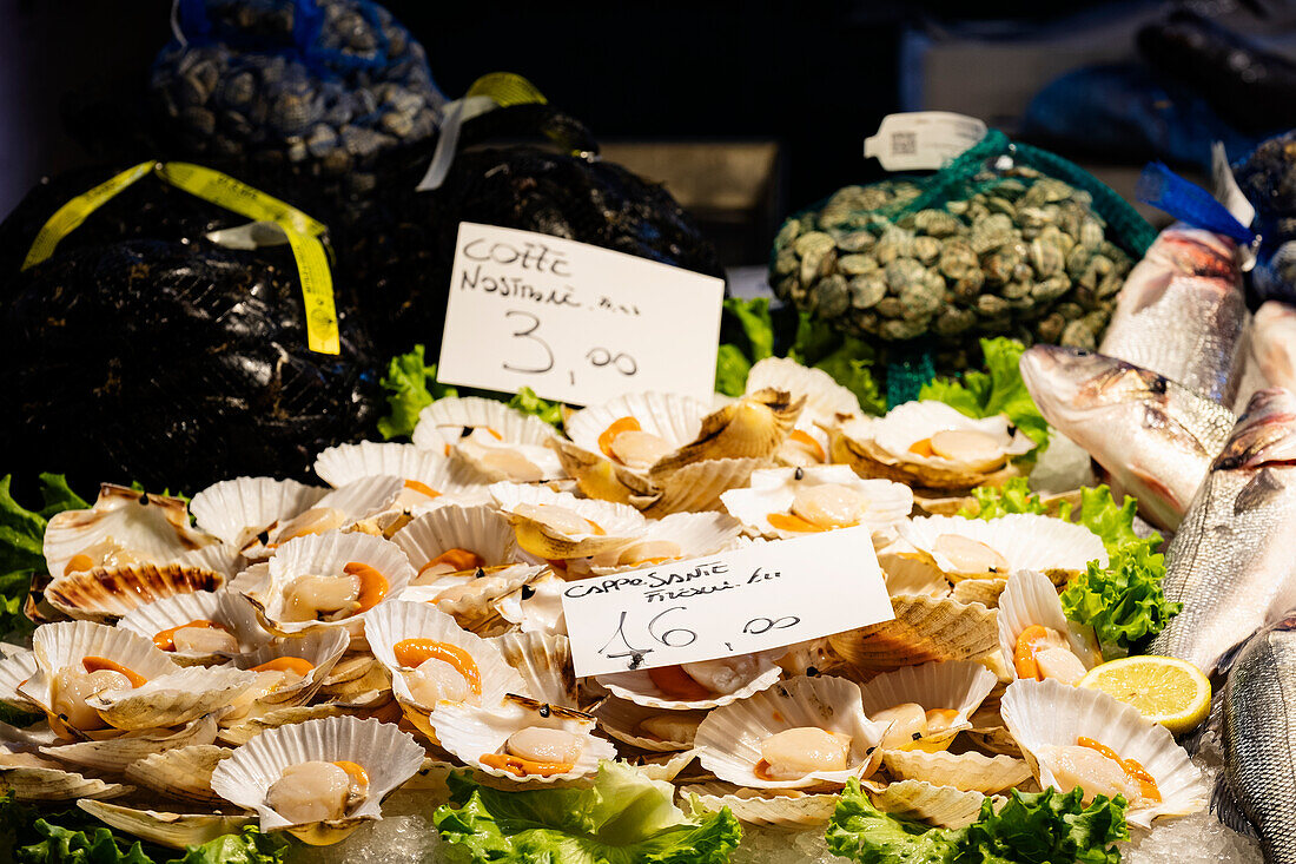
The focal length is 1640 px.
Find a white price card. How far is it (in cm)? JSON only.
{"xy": [726, 602], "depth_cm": 82.6}
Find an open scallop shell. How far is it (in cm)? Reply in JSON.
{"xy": [323, 746], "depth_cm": 78.2}
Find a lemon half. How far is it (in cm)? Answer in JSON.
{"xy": [1156, 688], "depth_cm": 84.1}
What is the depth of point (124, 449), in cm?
101.8
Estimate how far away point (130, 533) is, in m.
0.96
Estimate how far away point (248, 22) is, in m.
1.21
